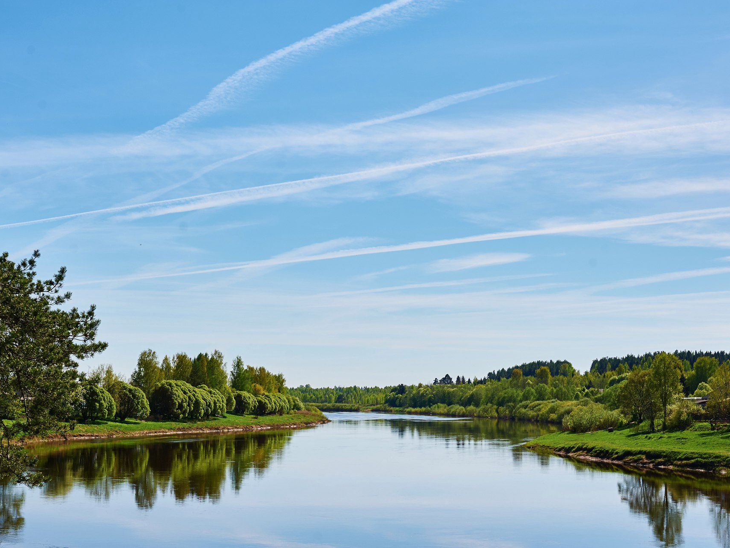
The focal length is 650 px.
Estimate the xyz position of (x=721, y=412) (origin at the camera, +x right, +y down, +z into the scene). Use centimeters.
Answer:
(3844, 1489, 7114)

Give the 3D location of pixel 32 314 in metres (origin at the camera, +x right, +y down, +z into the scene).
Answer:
(-10.88, 1.32, 21.23)

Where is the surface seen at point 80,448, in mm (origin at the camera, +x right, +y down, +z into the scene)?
(-31488, 19314, 71987)

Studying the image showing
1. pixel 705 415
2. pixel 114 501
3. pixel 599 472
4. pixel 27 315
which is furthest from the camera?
pixel 705 415

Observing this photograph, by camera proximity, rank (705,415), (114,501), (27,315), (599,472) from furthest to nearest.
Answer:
(705,415) > (599,472) > (114,501) > (27,315)

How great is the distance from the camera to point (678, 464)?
60.0 metres

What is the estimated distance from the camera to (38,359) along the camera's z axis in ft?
70.1

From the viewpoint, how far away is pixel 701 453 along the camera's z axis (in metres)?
59.0

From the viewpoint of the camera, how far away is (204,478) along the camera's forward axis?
52.7 meters

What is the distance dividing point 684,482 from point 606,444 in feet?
71.3

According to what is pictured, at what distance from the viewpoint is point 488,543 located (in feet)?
108

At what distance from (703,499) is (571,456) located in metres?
31.1

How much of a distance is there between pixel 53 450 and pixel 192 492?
31313 millimetres

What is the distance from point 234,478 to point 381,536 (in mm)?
22474

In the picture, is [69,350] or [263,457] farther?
[263,457]

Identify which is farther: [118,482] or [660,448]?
[660,448]

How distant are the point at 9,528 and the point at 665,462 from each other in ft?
179

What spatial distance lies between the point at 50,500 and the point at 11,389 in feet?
79.1

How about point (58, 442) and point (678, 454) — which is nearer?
point (678, 454)

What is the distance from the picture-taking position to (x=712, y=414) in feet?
240

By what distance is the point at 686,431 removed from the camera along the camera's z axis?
71334mm

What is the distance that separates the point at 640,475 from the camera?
191 ft

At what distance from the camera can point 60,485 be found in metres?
46.3
